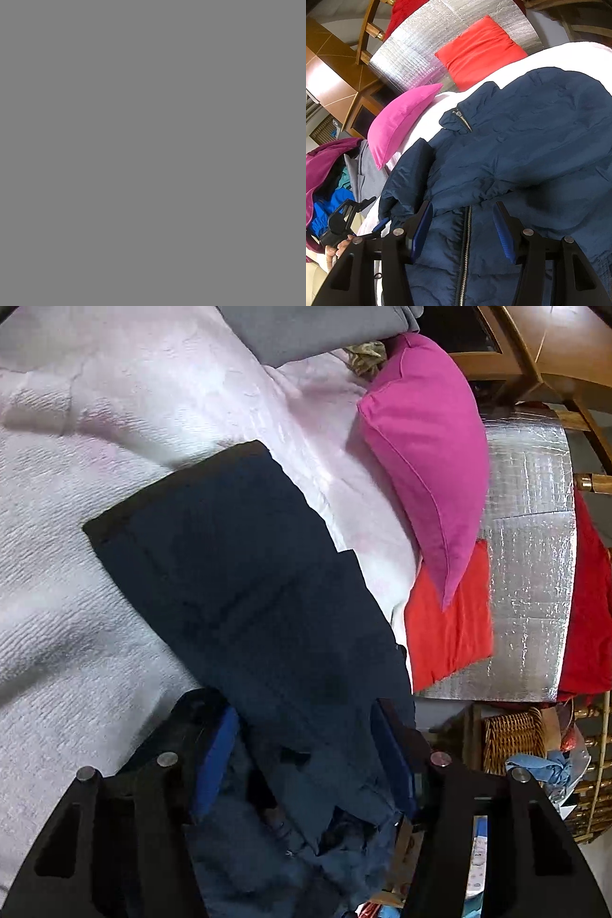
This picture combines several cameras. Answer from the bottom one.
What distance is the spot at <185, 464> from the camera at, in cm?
14.1 cm
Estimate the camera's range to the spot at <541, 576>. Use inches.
27.8 in
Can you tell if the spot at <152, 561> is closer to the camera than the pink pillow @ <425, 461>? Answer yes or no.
Yes
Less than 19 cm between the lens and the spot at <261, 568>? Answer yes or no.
Yes
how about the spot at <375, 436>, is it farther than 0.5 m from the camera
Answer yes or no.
No
